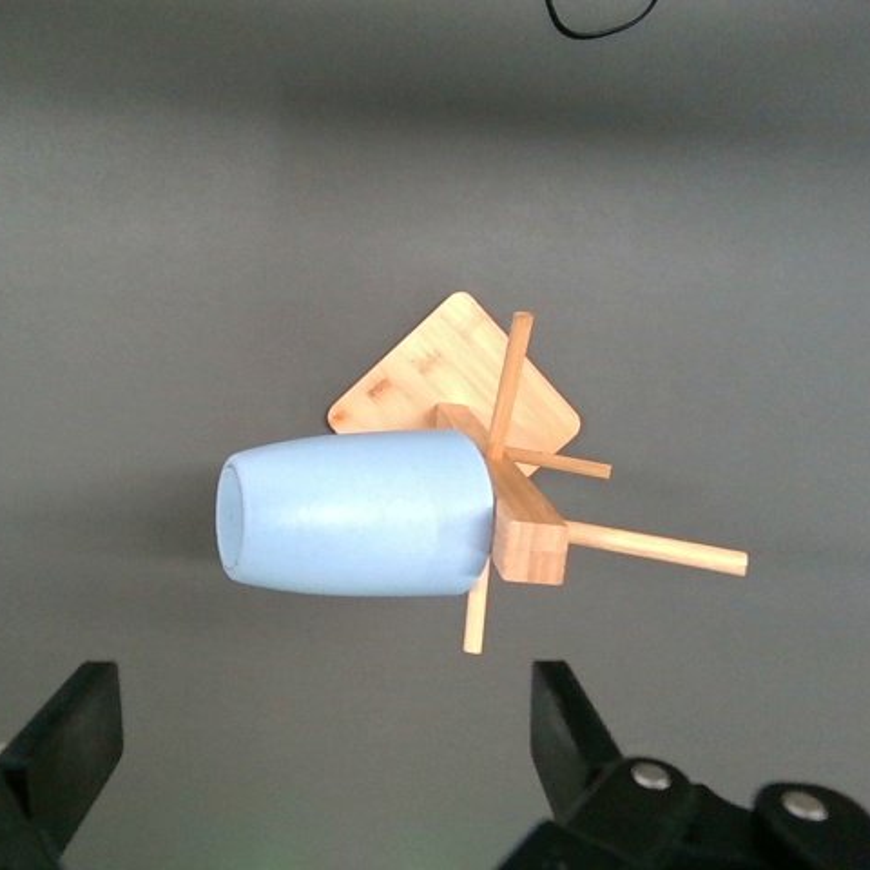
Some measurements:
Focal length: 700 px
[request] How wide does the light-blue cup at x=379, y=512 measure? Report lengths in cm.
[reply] 6.6 cm
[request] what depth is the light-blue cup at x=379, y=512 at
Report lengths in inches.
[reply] 10.9 in
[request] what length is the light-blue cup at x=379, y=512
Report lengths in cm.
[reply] 11.3 cm
